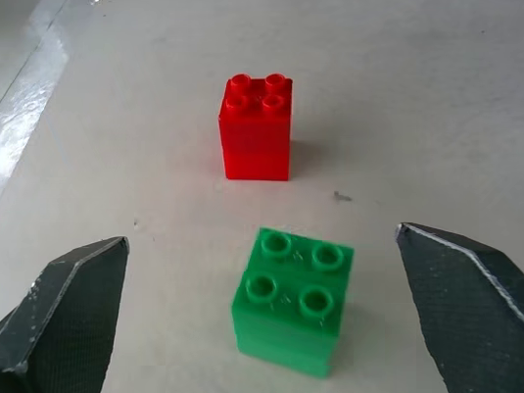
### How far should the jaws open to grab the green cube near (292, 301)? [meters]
About 0.031 m, judging by the image.

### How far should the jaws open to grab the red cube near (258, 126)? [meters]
About 0.030 m, judging by the image.

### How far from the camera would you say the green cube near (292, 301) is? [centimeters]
It's about 11.4 cm away.

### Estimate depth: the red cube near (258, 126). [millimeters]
Maybe 165 mm.

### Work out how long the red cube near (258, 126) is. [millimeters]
I'd put the red cube near (258, 126) at 46 mm.

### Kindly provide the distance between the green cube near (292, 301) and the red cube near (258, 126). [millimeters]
Best guess: 83 mm.

